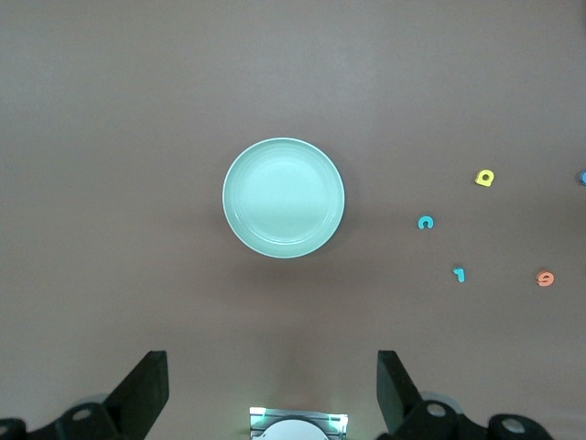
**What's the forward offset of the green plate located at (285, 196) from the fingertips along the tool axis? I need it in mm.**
437 mm

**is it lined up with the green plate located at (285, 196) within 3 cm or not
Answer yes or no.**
no

